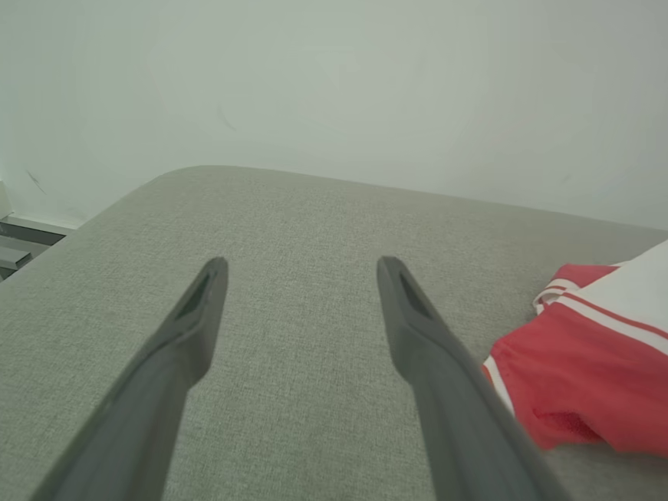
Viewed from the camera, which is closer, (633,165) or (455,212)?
(455,212)

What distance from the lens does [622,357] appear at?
214mm

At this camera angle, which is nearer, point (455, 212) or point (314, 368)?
point (314, 368)

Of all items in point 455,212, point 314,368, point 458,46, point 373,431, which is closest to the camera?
point 373,431

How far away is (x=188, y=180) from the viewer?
0.460m

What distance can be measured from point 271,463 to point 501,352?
144 millimetres

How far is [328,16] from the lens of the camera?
56.4cm

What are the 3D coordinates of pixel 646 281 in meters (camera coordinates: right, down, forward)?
(0.197, 0.020, 0.247)

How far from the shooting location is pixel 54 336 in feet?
0.754

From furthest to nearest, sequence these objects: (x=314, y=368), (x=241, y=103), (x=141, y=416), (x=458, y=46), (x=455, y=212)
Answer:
1. (x=241, y=103)
2. (x=458, y=46)
3. (x=455, y=212)
4. (x=314, y=368)
5. (x=141, y=416)

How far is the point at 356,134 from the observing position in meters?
0.640

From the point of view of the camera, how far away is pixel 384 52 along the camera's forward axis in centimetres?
57.8

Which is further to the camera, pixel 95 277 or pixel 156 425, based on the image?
pixel 95 277

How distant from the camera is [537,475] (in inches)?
2.24

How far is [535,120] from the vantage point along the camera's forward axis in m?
0.597

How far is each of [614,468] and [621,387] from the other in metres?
0.042

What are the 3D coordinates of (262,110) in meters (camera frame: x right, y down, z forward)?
(-0.123, -0.243, 0.641)

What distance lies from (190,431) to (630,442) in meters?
0.224

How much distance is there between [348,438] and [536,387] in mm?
106

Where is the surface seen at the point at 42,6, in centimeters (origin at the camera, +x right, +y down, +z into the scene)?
(-51.3, -43.4, 60.0)

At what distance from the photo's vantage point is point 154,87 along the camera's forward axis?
25.35 inches

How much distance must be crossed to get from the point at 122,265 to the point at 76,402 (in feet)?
0.425

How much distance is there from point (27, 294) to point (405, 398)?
0.284 m
